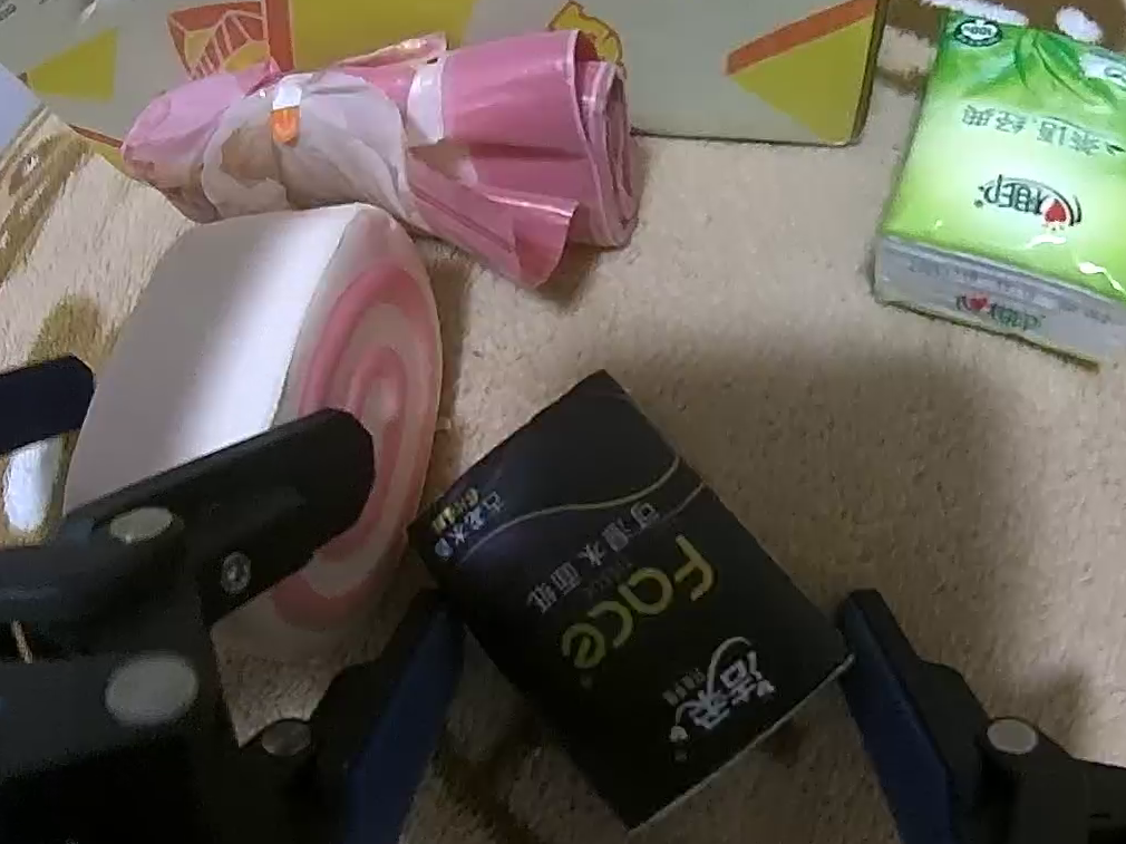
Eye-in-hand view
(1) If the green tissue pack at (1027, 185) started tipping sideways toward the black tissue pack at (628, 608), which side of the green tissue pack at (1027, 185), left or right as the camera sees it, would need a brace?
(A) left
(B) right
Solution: A
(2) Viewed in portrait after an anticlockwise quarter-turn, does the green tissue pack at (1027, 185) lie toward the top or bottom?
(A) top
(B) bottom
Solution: A
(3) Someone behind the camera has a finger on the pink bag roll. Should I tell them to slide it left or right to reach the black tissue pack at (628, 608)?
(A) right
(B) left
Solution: A
